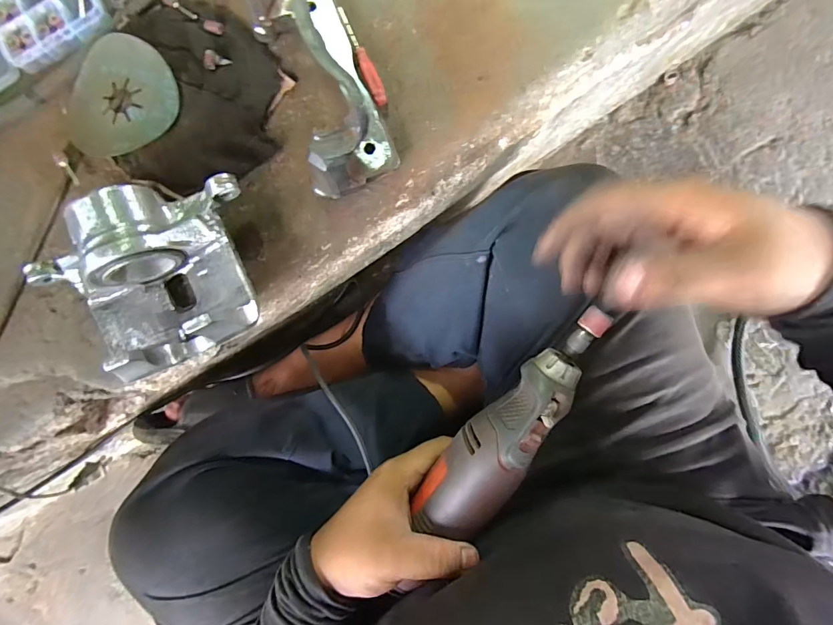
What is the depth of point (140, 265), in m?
0.283
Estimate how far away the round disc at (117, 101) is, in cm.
35.9
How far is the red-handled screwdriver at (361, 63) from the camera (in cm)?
35.6
